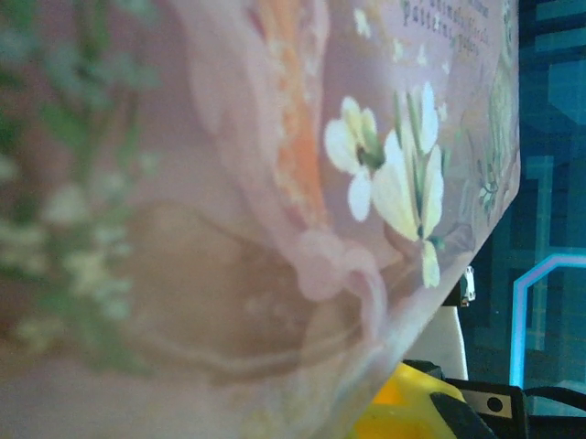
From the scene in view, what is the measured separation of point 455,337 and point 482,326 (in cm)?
46.3

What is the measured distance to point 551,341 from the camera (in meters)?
0.536

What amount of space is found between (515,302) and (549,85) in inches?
12.87

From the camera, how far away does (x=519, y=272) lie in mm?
547

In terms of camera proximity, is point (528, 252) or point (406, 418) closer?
point (406, 418)

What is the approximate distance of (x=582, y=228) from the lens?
50.8 centimetres

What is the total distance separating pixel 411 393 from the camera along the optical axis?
0.201ft

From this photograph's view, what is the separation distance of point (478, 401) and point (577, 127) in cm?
51.3

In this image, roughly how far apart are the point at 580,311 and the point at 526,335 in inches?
3.21

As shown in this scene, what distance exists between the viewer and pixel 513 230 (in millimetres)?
545

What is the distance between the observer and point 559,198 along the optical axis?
20.31 inches

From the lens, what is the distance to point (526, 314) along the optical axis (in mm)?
547

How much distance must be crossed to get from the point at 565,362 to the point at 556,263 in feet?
0.496

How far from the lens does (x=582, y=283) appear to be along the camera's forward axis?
1.685 ft

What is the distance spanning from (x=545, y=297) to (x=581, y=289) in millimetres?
47

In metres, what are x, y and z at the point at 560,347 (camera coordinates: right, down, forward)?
(0.404, 0.194, 0.532)

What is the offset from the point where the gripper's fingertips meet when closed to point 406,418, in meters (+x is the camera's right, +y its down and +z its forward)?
(0.017, -0.003, -0.037)

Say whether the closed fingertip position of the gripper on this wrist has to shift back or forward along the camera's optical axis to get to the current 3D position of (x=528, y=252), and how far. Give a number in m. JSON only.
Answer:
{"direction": "forward", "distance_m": 0.446}

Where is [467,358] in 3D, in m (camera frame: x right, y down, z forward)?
(0.291, 0.233, 0.590)

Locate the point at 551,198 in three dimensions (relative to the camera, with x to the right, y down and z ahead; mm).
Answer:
(382, -30, 520)

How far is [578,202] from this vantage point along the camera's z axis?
19.98 inches
